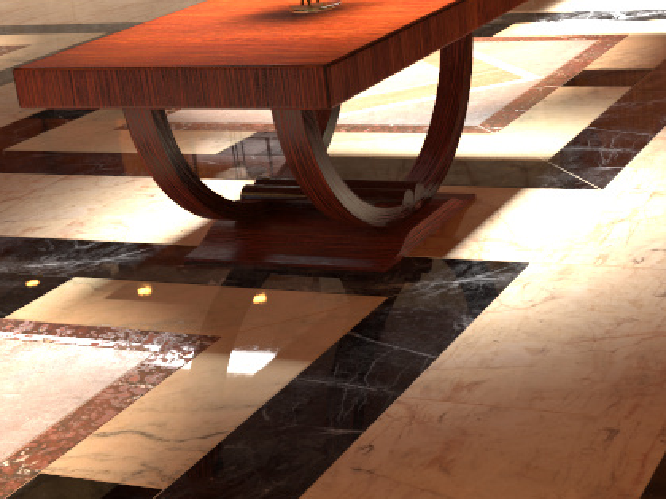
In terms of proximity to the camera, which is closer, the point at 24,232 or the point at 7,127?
the point at 24,232

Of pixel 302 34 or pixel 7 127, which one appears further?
pixel 7 127

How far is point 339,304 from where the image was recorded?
2904 millimetres

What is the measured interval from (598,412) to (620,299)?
0.48m

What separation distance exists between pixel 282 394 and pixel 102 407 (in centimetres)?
33

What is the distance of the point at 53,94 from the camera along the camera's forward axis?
2.87m

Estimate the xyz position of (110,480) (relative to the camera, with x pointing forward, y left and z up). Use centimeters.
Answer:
(231, 35, -37)

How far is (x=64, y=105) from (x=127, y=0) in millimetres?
4722

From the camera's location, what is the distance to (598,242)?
3.05m

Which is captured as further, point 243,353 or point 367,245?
point 367,245

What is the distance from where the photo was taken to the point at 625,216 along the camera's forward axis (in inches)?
125

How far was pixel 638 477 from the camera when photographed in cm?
207

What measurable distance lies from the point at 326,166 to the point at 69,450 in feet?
2.62

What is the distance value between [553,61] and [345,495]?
9.71ft

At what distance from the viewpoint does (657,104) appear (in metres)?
4.10

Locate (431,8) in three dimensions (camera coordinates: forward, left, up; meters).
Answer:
(2.99, -0.21, 0.52)

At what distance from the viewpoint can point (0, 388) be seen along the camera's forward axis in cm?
273

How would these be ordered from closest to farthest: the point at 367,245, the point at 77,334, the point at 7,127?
the point at 77,334, the point at 367,245, the point at 7,127

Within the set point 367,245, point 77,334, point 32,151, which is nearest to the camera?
point 77,334

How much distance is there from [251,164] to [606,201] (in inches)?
45.0

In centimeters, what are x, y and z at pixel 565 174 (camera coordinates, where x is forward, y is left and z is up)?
(355, -59, 19)

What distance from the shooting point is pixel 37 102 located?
2902 millimetres

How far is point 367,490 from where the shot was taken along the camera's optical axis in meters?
2.16
